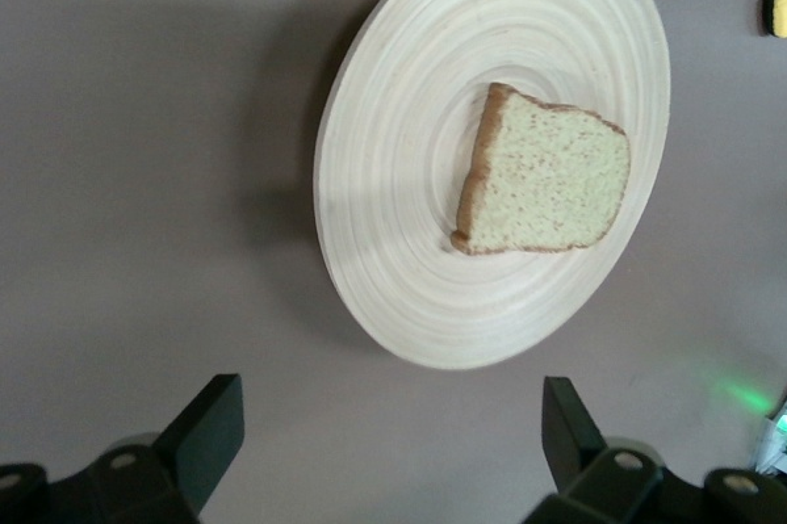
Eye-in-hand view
1. Which sideways direction is away from the bread for the gripper, left or right?
Left.
2. In comparison with the plate @ [394, 155], is the bread positioned left or right in the photo?
Right.
3. Should the gripper go up or down in the frame to retreat from the plate @ [394, 155]?
Down.
4. For the gripper to back away from the bread, is the correct image-space direction up or down?
Down.
